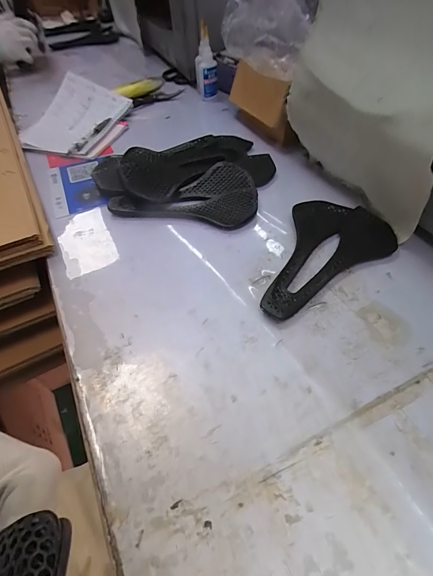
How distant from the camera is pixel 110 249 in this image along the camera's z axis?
1.567ft

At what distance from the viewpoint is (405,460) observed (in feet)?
0.93

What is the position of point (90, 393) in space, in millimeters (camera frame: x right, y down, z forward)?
(-126, 106, 337)

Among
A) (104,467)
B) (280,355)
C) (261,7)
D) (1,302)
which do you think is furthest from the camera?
(261,7)

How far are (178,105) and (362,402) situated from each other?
2.464 feet

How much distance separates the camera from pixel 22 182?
1.790 ft

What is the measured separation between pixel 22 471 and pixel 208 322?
22.1 centimetres

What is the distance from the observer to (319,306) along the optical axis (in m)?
0.39

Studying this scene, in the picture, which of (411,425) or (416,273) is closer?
(411,425)

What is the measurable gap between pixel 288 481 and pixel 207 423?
0.273ft

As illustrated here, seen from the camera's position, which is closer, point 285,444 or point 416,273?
point 285,444

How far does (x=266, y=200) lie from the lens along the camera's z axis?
52.5 centimetres

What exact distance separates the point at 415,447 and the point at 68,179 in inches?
25.29

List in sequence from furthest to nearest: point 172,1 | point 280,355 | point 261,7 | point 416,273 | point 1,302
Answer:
point 172,1 → point 261,7 → point 1,302 → point 416,273 → point 280,355

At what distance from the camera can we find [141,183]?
518 millimetres

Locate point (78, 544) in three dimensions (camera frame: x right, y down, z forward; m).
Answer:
(-0.166, 0.310, 0.406)

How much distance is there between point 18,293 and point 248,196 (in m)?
0.36

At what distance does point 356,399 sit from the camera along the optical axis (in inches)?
12.58

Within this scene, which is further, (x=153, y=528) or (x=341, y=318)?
(x=341, y=318)

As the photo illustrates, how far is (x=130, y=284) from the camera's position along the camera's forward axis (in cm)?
42.8

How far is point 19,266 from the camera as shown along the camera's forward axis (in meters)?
0.45

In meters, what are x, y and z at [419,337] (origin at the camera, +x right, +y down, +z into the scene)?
(0.216, 0.052, 0.358)

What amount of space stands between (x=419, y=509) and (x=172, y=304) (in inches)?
11.63
